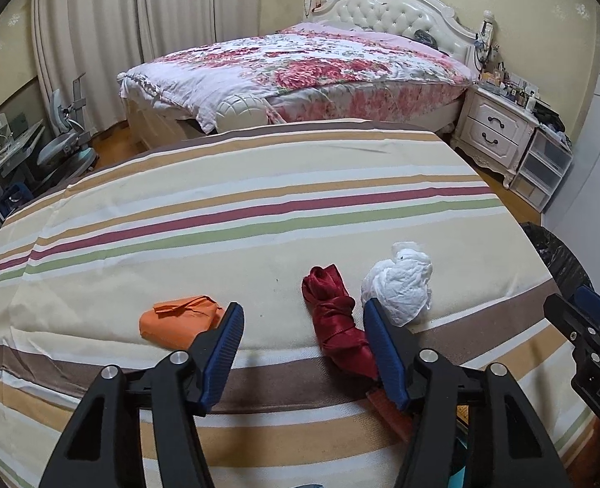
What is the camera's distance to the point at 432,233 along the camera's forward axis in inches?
7.23

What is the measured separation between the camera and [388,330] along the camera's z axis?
8.9cm

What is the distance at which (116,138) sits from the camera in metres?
1.809

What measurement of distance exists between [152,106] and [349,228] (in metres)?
0.803

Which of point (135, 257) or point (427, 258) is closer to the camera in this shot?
point (427, 258)

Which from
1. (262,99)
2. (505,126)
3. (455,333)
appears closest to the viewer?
(455,333)

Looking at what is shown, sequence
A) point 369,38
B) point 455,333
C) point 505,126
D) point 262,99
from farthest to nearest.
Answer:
point 369,38
point 505,126
point 262,99
point 455,333

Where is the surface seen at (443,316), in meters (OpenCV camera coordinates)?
(0.092, 0.047, 0.141)

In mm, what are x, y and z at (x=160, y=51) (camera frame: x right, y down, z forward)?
(-1375, -1878, 1656)

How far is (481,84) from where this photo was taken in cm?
108.3

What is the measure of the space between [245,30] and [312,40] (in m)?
1.612

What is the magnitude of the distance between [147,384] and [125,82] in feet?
6.078

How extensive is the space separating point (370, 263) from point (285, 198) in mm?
89

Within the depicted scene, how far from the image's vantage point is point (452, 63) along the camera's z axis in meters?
1.007

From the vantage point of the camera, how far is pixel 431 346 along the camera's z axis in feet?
0.423

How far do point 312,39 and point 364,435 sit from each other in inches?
75.71

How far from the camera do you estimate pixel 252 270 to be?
0.165 m

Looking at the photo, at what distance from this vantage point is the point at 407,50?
1073 mm

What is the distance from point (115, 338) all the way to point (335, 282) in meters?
0.150

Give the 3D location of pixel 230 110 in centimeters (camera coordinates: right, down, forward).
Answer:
(-11.2, -21.5, 35.8)

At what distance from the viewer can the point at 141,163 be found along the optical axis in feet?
0.837

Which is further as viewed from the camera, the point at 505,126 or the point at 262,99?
the point at 505,126

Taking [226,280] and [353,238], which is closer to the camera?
[226,280]
